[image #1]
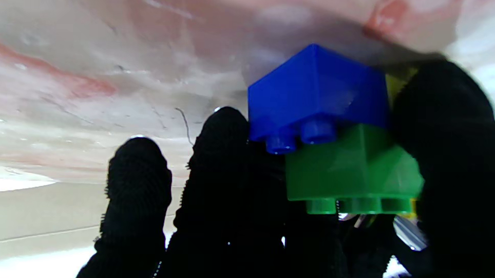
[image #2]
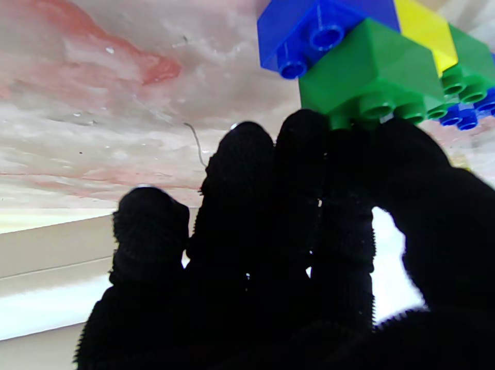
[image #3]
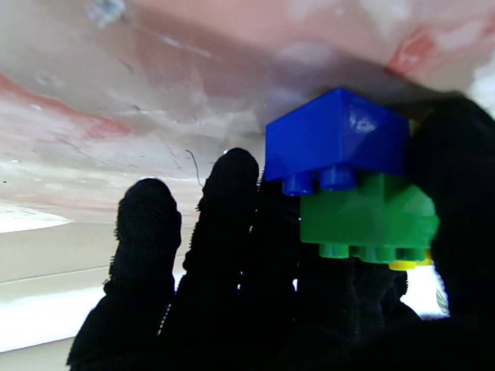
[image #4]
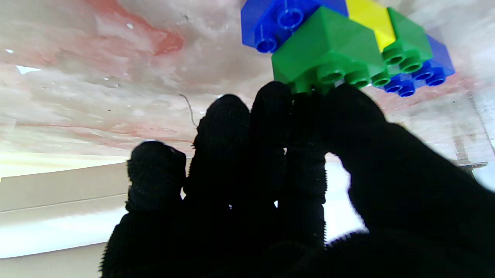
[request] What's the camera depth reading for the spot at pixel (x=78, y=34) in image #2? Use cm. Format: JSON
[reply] {"result_cm": 10.4}
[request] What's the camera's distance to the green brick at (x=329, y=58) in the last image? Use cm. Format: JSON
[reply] {"result_cm": 8.3}
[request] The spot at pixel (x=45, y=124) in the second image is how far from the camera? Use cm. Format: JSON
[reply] {"result_cm": 16.8}
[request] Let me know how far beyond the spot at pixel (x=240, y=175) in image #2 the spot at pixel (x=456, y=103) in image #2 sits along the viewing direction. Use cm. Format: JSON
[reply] {"result_cm": 2.5}
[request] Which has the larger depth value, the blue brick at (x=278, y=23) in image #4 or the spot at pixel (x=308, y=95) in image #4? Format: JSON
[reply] {"result": "spot at pixel (x=308, y=95) in image #4"}
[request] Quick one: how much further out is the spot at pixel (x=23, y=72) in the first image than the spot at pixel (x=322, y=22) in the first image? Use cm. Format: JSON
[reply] {"result_cm": 2.1}
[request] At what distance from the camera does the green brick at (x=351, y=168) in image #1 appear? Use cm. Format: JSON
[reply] {"result_cm": 7.5}
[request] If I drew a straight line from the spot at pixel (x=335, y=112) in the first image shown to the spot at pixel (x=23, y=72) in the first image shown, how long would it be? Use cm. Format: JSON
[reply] {"result_cm": 9.6}
